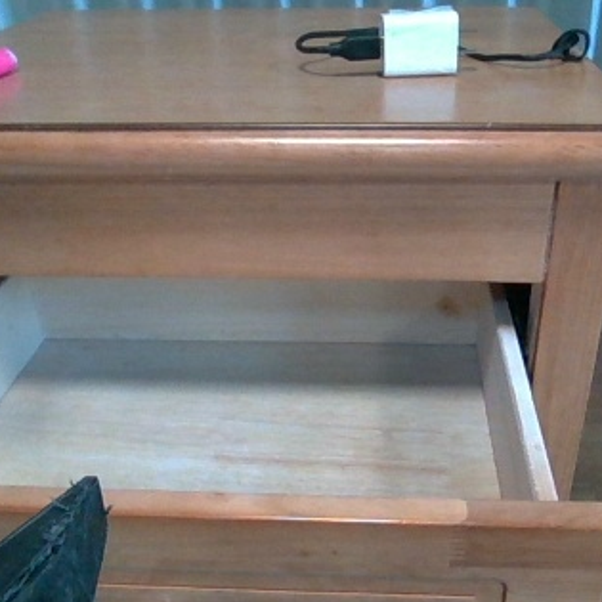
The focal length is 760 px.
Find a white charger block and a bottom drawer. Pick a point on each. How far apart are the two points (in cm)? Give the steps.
White charger block: pixel (419, 39), depth ≈ 46.3 cm
Bottom drawer: pixel (360, 557), depth ≈ 28.8 cm
Gap across the image ≈ 26.6 cm
Depth gap = 46.3 − 28.8 = 17.5 cm
Distance = √(gap across the image² + depth gap²) = √(26.6² + 17.5²) = 31.8 cm
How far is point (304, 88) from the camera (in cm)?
45.1
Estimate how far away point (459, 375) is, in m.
0.527
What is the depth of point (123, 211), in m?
0.414
